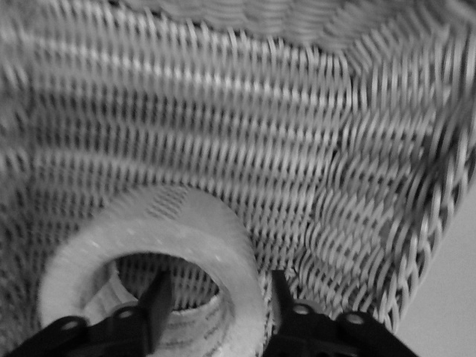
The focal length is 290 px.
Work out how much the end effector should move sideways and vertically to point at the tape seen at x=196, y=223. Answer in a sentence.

0.9 cm to the left and 4.4 cm up should do it.

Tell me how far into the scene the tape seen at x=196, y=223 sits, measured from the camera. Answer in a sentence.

It's about 12.9 cm away.

